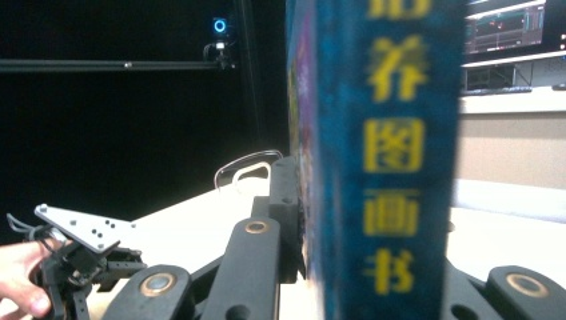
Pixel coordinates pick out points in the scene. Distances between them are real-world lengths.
1. distance the point at <58, 136> and the point at <182, 118>
Straight line: 554 mm.
2. So how far away from us is the point at <509, 28> in this picture?
I'd say 1517 mm.
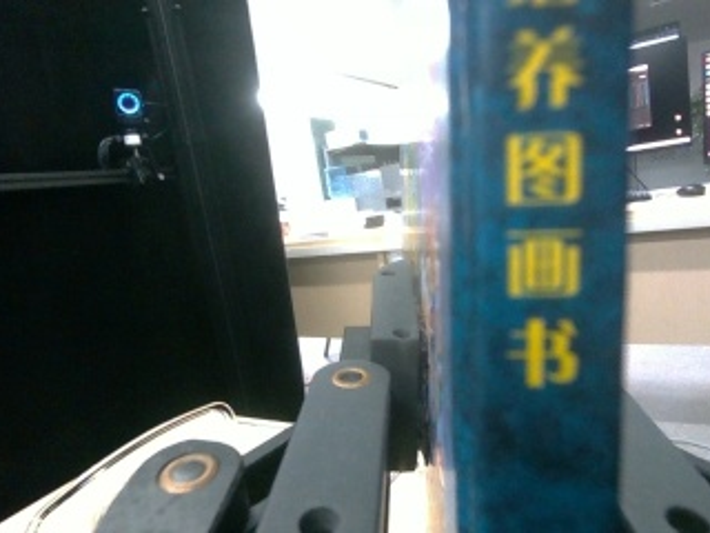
3. distance the point at <331, 172> and the point at <109, 74>
Straight line: 2137 mm.
4. So how far away from us is the point at <109, 74> in this picture?
I'd say 1473 mm.
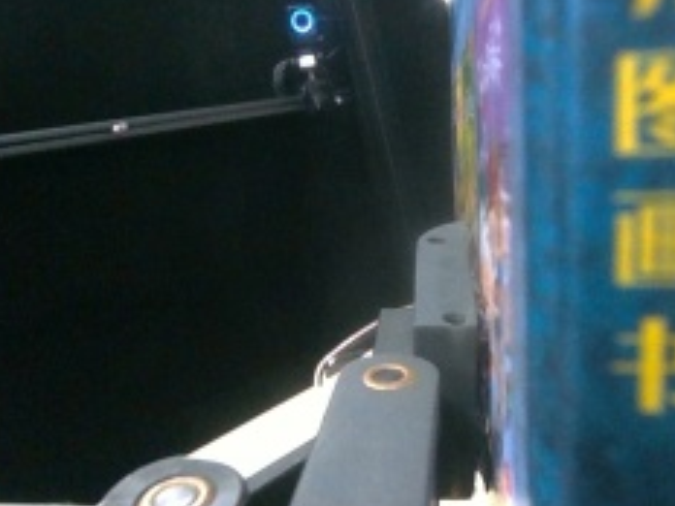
5. distance the point at <62, 143> and the point at <190, 97>
Straight line: 319 mm.
6. So how far away from us is the point at <62, 143> in this picture?
I'd say 1377 mm.
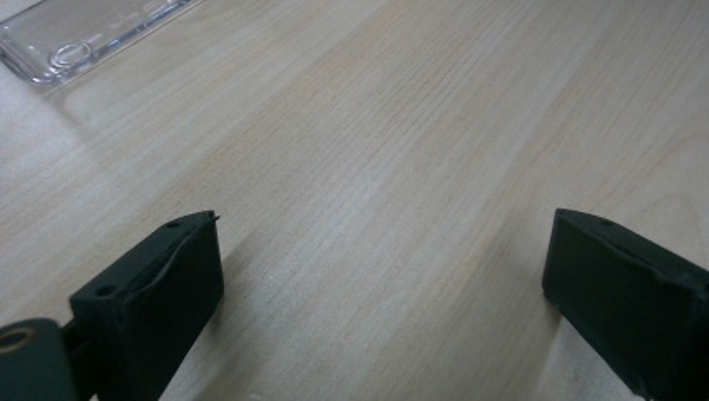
7. distance the point at <380, 67> and the point at <146, 383>
Straight line: 134 mm.
8. So how far away from us is the point at <485, 244> in this picture?
I'd say 114 mm.
